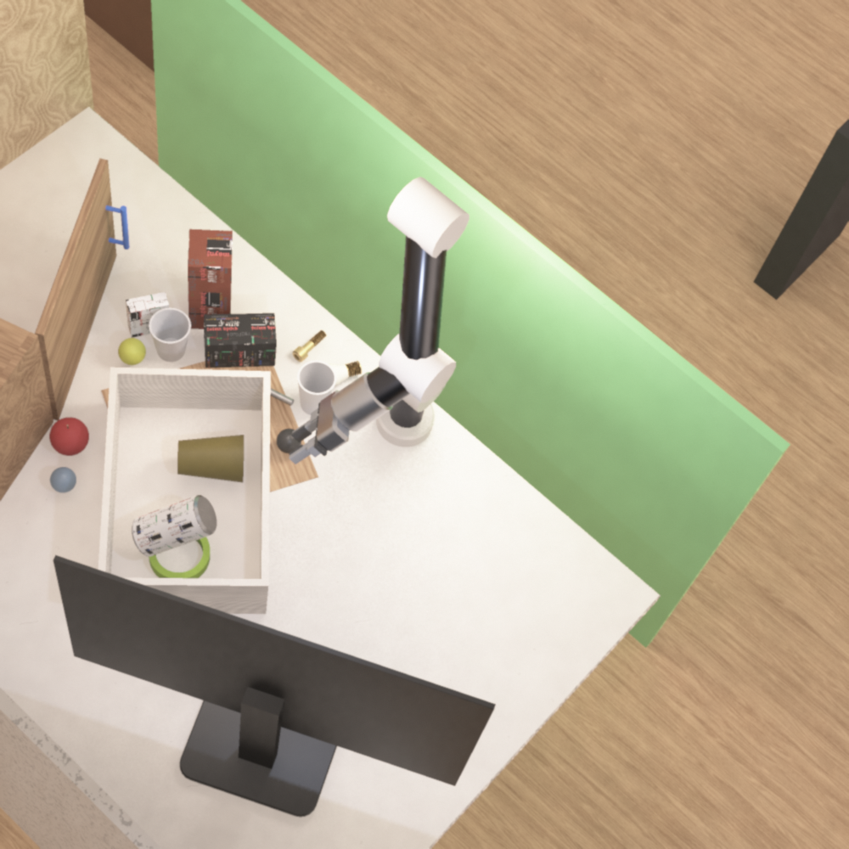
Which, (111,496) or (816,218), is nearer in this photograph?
(111,496)

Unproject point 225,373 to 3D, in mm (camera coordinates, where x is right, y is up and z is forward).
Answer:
(-328, 85, 2649)

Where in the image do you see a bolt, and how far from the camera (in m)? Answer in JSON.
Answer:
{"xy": [308, 346], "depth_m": 2.809}

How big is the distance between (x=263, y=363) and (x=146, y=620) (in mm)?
754

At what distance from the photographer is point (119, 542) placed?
8.579 feet

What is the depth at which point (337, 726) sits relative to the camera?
2.277m

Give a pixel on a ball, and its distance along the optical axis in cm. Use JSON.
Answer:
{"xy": [63, 480], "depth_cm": 261.5}

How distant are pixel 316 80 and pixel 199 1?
288 millimetres

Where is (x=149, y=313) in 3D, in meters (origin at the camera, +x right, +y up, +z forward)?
(-0.468, 0.189, 2.746)

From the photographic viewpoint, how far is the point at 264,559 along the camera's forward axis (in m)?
2.505

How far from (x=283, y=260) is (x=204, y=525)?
0.932 m

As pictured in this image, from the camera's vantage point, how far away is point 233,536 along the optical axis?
8.671ft

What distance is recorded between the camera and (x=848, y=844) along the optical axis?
3151 millimetres

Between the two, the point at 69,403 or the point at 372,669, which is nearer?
the point at 372,669

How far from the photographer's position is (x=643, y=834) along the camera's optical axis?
311.2 centimetres

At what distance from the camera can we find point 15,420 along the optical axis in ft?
8.295

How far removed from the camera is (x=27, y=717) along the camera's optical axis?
2125 mm

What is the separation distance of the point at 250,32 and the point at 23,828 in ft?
4.893

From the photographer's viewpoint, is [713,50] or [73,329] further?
[713,50]
